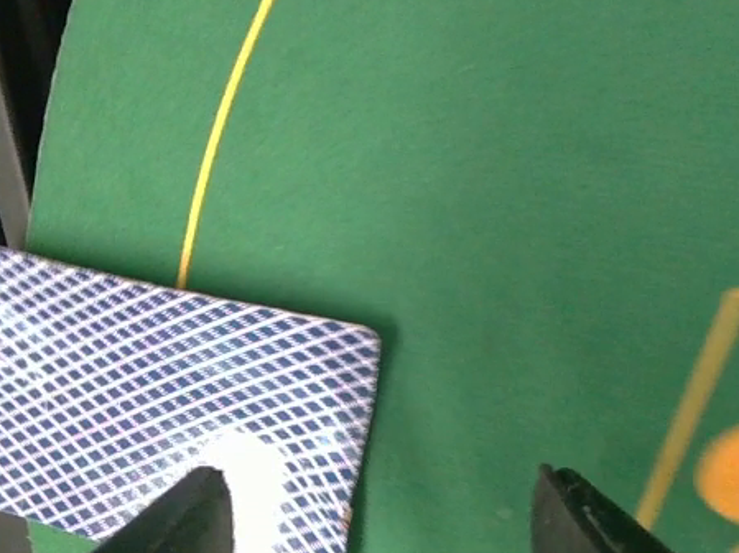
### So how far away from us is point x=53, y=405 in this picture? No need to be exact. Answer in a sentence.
In camera coordinates, point x=53, y=405 has a depth of 14 centimeters.

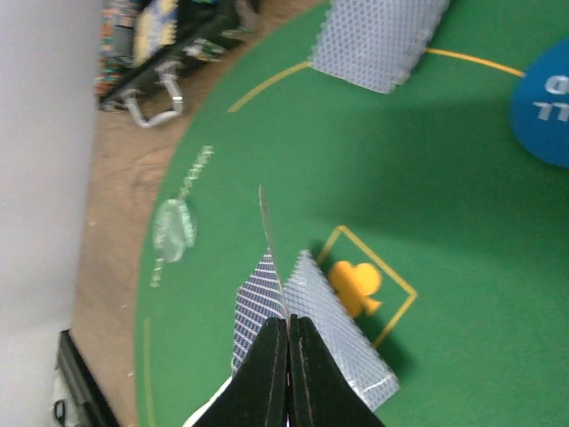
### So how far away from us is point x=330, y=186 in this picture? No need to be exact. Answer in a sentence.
In camera coordinates, point x=330, y=186 has a depth of 20 centimeters.

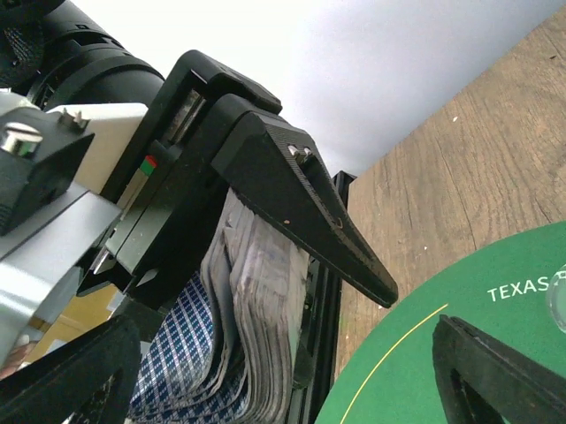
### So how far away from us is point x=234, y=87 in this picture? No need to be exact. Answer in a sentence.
In camera coordinates, point x=234, y=87 has a depth of 11 centimeters.

